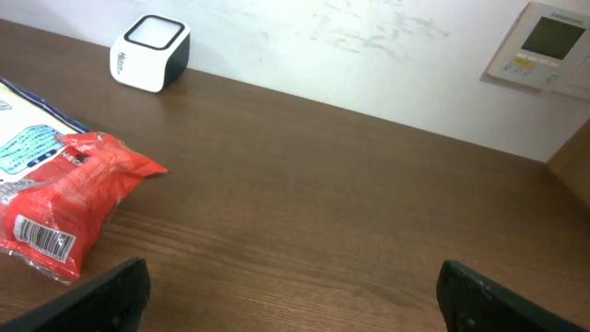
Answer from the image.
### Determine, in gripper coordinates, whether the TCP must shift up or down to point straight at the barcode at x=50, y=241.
down

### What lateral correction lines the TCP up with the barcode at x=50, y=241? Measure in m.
left: 0.179 meters

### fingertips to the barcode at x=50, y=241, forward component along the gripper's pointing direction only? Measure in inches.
4.0 inches

